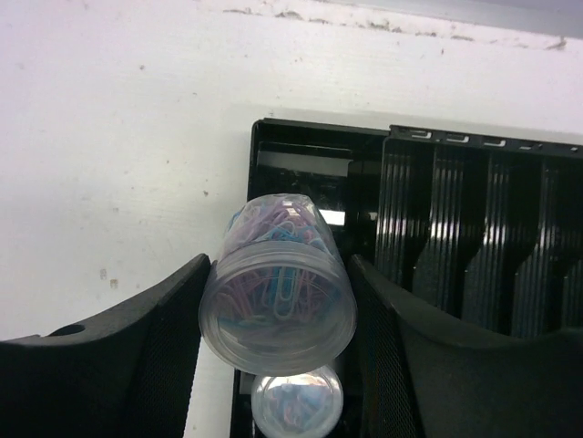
Could you check which is nearer to the camera, the pot at x=273, y=315 or the spot at x=41, y=203?
pot at x=273, y=315
Could you check which is nearer to the camera, the spot at x=220, y=101 or the spot at x=416, y=338?
spot at x=416, y=338
Could you check which is nearer to the camera, the spot at x=342, y=287 or the spot at x=66, y=55?
spot at x=342, y=287
